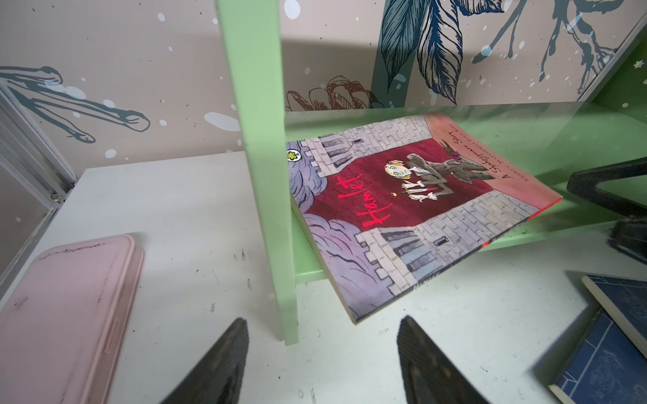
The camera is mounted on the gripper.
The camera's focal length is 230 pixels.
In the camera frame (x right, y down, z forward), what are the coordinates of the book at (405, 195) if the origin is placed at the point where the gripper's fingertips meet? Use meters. (0.061, -0.052, 0.072)
